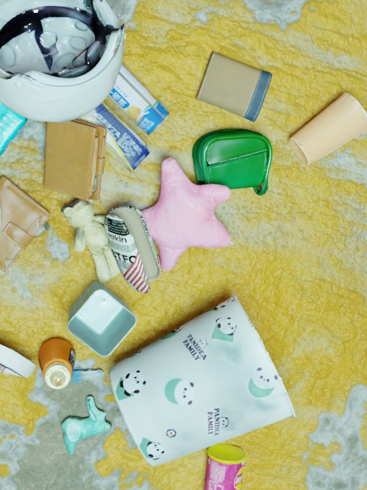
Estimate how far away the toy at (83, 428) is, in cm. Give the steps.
Endpoints: (64, 441), (105, 413)
Actual span ≈ 9.2 cm
Span in the image = √((105 − 64)² + (441 − 413)²) = 50 px
Focal length ≈ 620 px
Distance = focal length × actual span / span in the image = 620 × 9.2 / 50 = 114.1 cm
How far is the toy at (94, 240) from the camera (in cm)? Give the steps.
Endpoints: (77, 198), (104, 282)
Actual span ≈ 15.1 cm
Span in the image = √((104 − 77)² + (282 − 198)²) = 88 px
Distance = focal length × actual span / span in the image = 620 × 15.1 / 88 = 106.4 cm
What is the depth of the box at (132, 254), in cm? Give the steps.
Endpoints: (114, 208), (148, 291)
Actual span ≈ 15.6 cm
Span in the image = √((148 − 114)² + (291 − 208)²) = 90 px
Distance = focal length × actual span / span in the image = 620 × 15.6 / 90 = 107.5 cm
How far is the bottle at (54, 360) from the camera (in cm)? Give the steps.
Endpoints: (56, 337), (56, 389)
Actual span ≈ 8.9 cm
Span in the image = 389 − 337 = 52 px
Distance = focal length × actual span / span in the image = 620 × 8.9 / 52 = 106.1 cm
